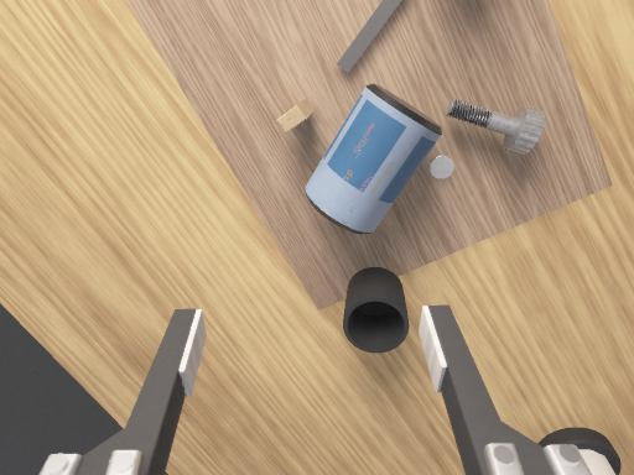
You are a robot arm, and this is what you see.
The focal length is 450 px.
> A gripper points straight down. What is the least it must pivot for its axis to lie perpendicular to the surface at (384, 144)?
4°
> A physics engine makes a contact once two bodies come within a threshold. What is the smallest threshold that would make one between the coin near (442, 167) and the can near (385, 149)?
0.03m
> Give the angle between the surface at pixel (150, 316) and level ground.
0°
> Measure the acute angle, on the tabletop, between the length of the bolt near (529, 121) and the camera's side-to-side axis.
17°
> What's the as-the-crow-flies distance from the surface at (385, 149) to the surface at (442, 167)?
0.10m
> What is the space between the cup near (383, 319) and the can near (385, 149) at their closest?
0.06m
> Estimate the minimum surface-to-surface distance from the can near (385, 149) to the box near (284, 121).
0.03m
